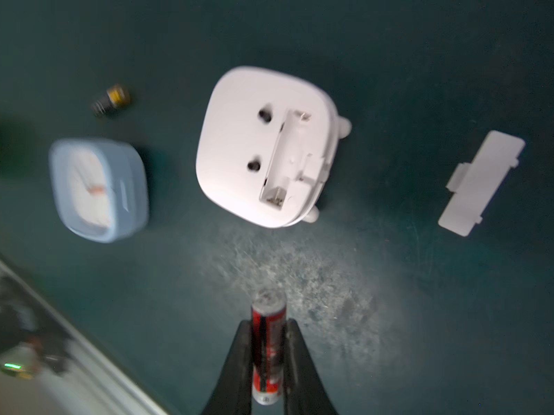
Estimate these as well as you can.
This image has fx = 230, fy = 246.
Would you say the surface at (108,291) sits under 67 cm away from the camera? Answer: yes
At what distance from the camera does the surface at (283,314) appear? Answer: 8.4 cm
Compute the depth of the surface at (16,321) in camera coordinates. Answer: 31.2 cm
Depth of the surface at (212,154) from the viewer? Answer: 16.0 cm
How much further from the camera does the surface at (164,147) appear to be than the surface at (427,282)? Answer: 6.8 cm
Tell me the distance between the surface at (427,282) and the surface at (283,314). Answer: 12.4 cm
